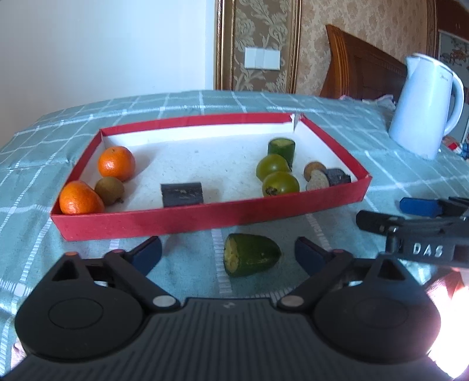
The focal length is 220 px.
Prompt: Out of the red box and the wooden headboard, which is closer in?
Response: The red box

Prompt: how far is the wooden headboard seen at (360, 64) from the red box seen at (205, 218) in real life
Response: About 132.2 centimetres

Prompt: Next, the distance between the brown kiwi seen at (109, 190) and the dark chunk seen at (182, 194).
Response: About 7.8 centimetres

